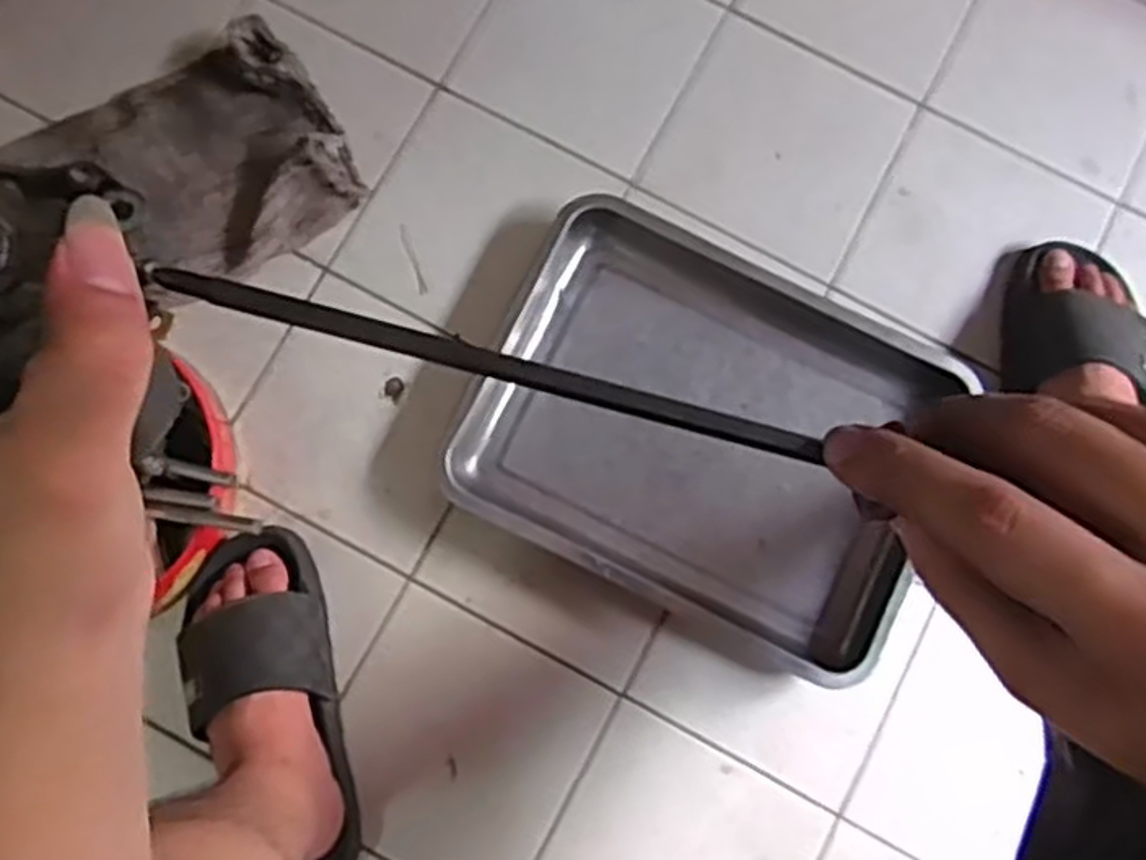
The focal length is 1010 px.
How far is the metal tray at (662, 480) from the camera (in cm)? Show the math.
Opposite edges: (475, 385), (903, 596)
Physical size ≈ 39.8 cm
Apparent size = √((903 − 475)² + (596 − 385)²) = 477 px
Distance from the camera = focal length × physical size ÷ apparent size = 1010 × 39.8 ÷ 477 = 84.3 cm
